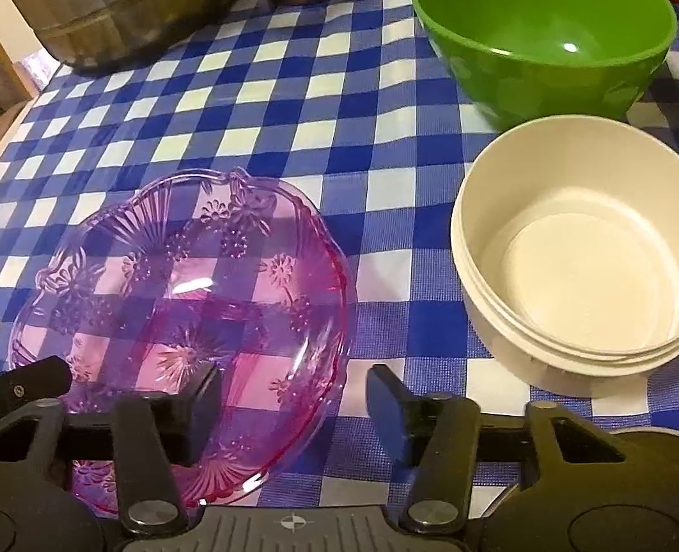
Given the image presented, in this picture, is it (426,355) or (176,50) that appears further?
(176,50)

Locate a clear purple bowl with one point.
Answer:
(179, 292)

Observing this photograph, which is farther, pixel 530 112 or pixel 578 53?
pixel 578 53

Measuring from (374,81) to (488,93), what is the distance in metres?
0.119

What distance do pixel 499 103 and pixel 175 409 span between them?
209 mm

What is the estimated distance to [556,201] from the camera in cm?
22.2

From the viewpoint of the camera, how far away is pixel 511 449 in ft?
0.280

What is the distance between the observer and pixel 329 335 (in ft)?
0.717

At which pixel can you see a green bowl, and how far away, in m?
(543, 34), 0.269 m

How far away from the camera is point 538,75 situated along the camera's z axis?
0.612 feet

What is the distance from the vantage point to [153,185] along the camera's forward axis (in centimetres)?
30.3

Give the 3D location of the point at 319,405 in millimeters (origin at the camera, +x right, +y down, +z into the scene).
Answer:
(-8, 57, 206)

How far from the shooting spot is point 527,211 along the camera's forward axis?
0.224m

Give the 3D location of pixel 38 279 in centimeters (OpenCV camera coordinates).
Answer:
(-21.1, 0.4, 28.9)

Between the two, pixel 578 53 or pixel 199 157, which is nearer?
pixel 578 53

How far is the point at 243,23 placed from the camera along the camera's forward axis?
0.415 m

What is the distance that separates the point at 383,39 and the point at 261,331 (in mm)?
252

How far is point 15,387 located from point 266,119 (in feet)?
0.805

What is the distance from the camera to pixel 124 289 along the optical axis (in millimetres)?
268
